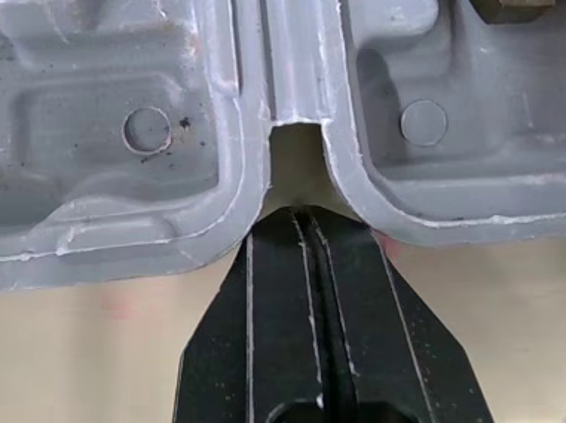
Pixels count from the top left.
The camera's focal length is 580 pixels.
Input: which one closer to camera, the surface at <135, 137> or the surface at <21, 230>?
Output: the surface at <21, 230>
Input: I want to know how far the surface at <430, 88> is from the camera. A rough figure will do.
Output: 11 centimetres
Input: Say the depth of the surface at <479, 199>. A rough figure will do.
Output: 9 centimetres
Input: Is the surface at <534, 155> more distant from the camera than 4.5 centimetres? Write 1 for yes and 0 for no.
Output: 1
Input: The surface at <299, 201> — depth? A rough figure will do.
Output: 10 centimetres
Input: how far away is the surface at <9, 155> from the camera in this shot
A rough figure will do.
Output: 10 centimetres
